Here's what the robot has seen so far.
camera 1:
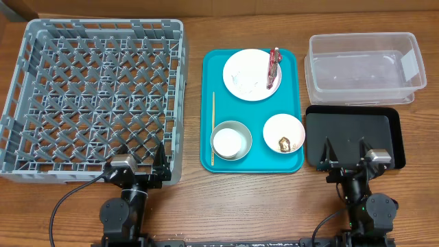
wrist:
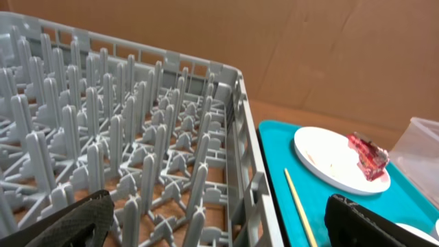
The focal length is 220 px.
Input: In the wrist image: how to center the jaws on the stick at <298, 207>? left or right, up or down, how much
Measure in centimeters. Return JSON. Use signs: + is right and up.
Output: {"right_cm": 11.4, "up_cm": -17.7}
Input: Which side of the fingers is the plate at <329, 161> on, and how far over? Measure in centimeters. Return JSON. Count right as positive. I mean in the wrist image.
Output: {"right_cm": 21.6}
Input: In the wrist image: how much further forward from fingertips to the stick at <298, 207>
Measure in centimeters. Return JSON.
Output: {"result_cm": 16.6}
